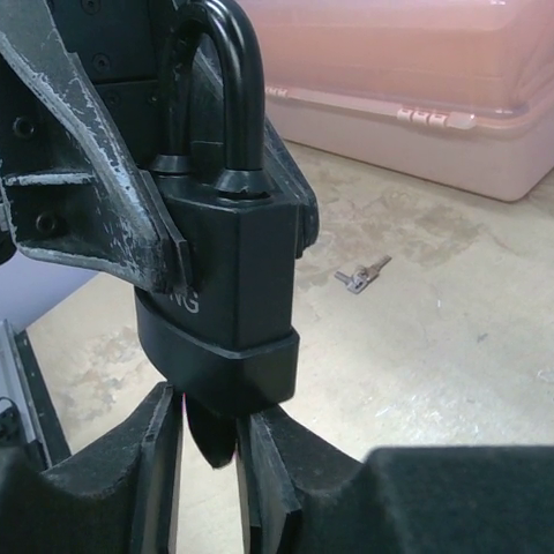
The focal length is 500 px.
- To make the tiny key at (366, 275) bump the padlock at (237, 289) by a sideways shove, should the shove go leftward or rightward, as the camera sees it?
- leftward
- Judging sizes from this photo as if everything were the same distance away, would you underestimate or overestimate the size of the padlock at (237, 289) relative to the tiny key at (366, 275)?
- overestimate
